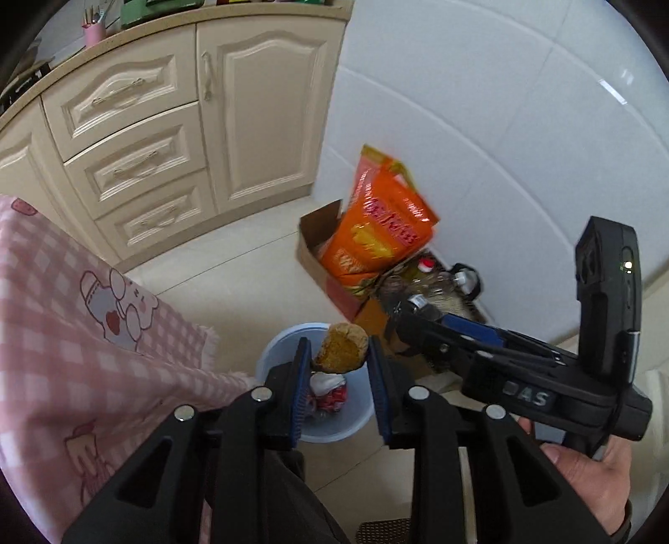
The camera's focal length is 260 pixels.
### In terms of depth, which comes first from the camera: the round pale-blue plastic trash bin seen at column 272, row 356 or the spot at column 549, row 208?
the spot at column 549, row 208

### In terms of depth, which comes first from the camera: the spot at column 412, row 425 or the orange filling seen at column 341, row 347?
the spot at column 412, row 425

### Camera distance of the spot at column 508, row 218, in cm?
I'd say 43.1 cm.

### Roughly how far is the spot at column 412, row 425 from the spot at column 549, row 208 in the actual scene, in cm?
Estimated: 49.7 cm.

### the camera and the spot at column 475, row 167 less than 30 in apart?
yep

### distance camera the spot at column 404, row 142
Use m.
Roughly 0.564 m from the viewpoint.

